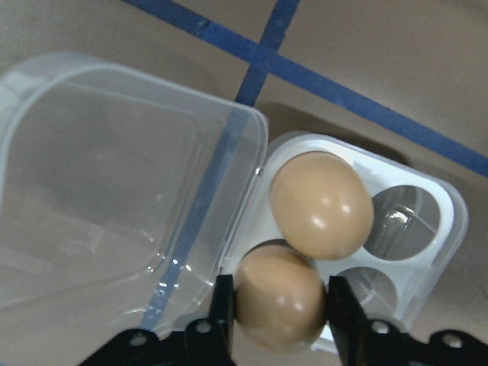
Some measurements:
### In the real world, how wide is the brown egg at (321, 200)? A rough figure will do.
The width of the brown egg at (321, 200) is 4 cm.

### For this photo, is the brown egg at (321, 200) or the small white egg tray closer to the camera?
Of the brown egg at (321, 200) and the small white egg tray, the camera is closer to the brown egg.

